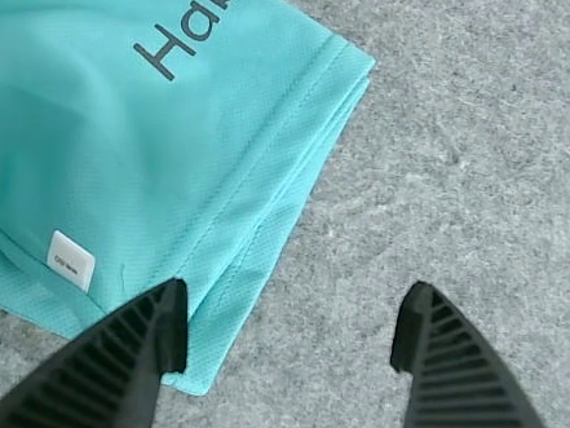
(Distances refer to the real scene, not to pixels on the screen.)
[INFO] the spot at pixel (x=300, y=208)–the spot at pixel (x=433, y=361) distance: 118 mm.
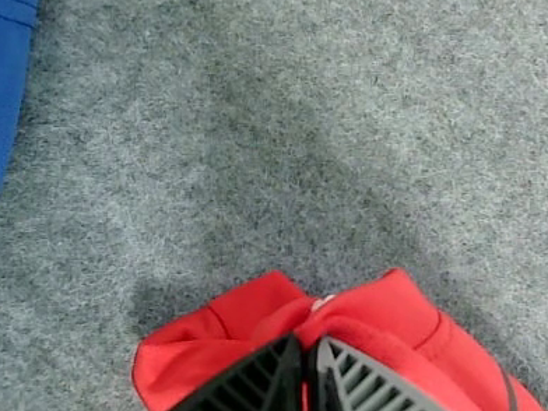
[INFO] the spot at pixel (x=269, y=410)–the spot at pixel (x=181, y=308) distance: 105 mm.
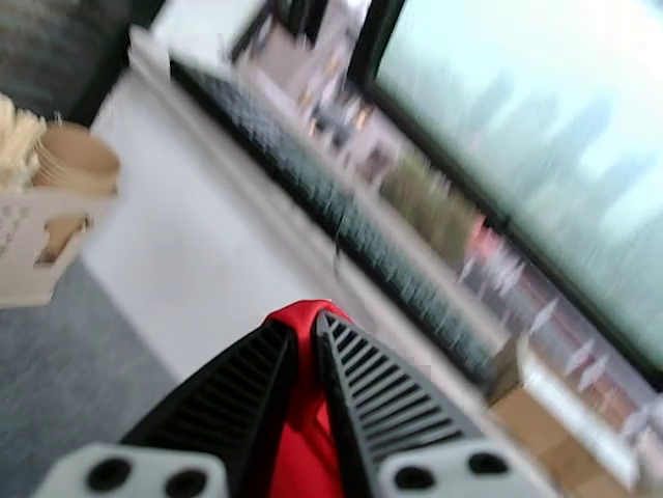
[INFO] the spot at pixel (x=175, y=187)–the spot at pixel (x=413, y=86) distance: 320 mm.
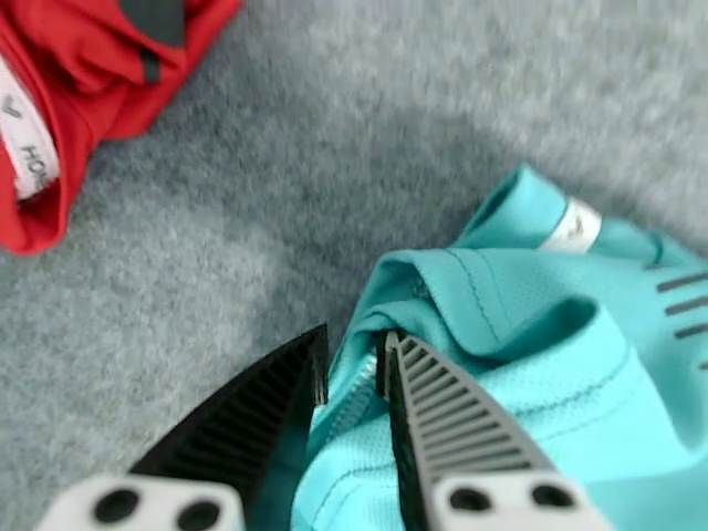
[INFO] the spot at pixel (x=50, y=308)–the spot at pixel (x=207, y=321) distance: 46 mm.
